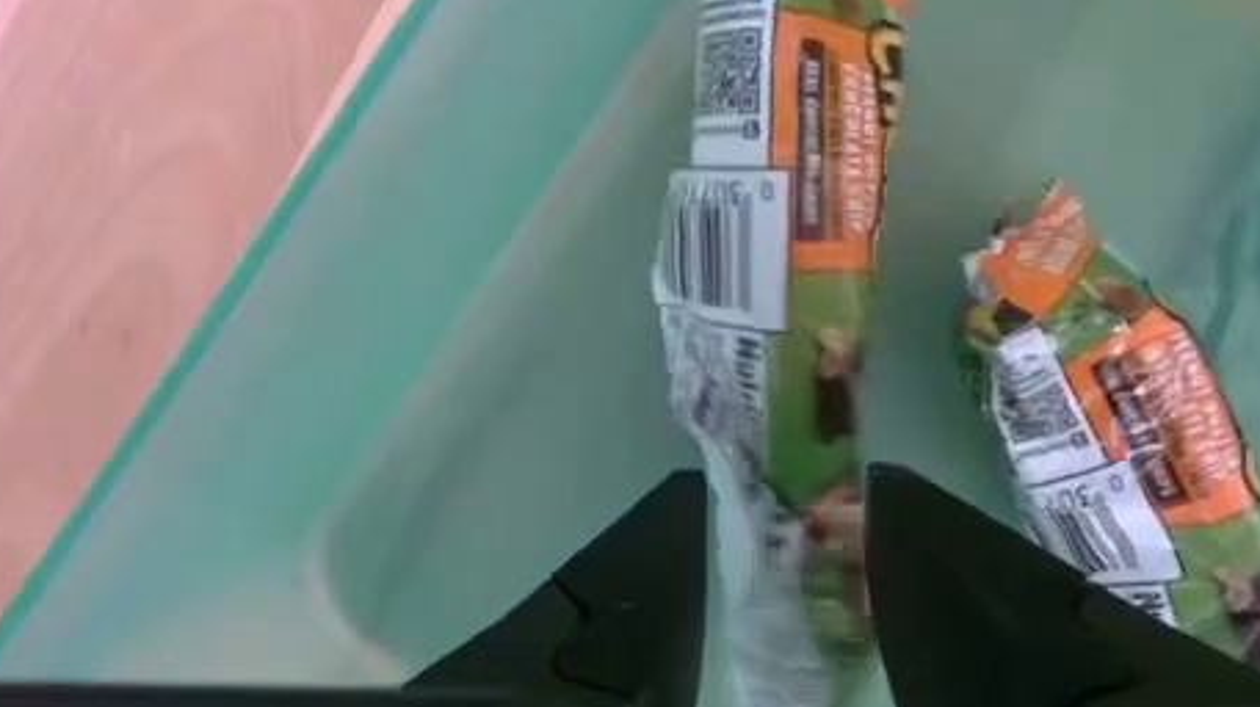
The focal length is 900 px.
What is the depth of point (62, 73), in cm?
13.0
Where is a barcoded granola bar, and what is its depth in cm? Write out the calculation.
Location: (769, 258)
Endpoints: (663, 340), (864, 351)
Span in the image = √((864 - 663)² + (351 - 340)²) = 201 px
Real span ≈ 2.3 cm
Depth = focal length × real span / span in the image = 900 × 2.3 / 201 = 10.3 cm
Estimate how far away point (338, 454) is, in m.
0.138
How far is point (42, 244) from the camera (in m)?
0.133
